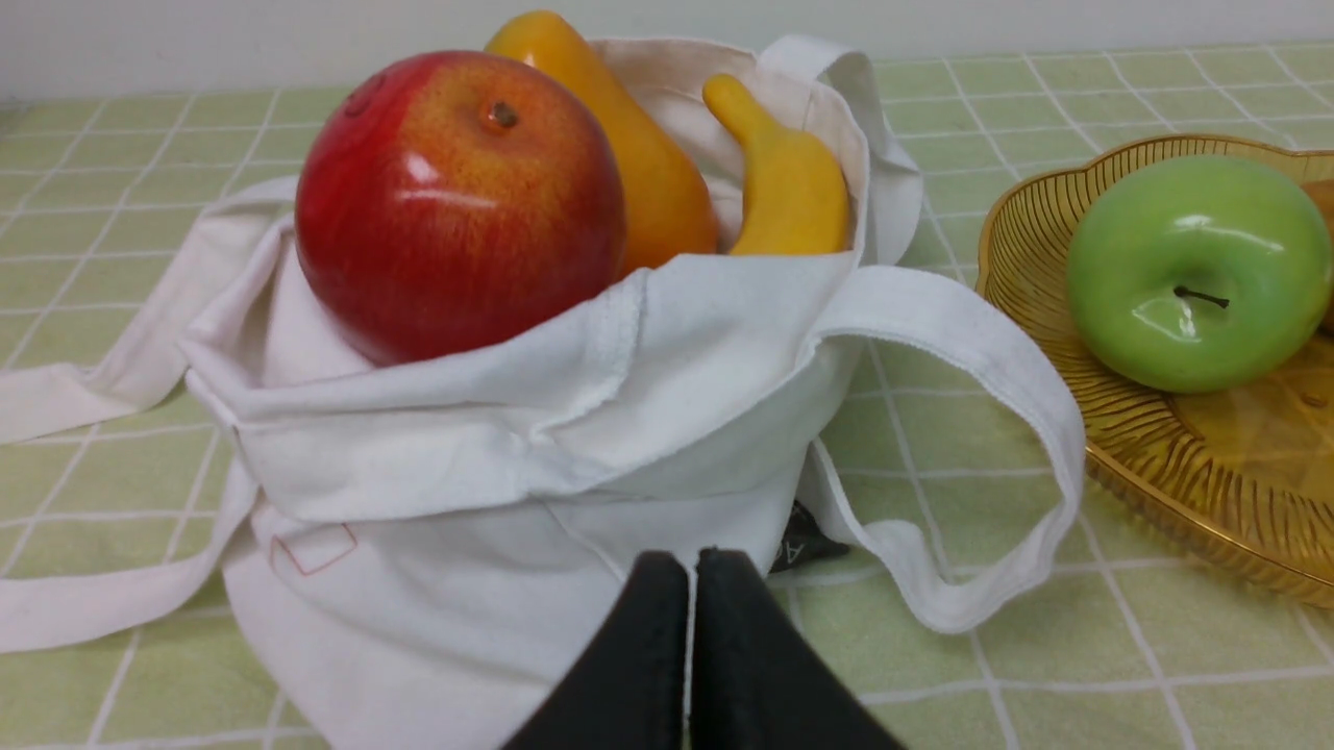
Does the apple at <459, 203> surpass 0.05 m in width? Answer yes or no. yes
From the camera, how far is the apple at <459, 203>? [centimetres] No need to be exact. 20 cm
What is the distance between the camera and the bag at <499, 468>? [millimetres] 209 mm
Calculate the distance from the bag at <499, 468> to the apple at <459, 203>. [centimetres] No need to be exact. 6 cm
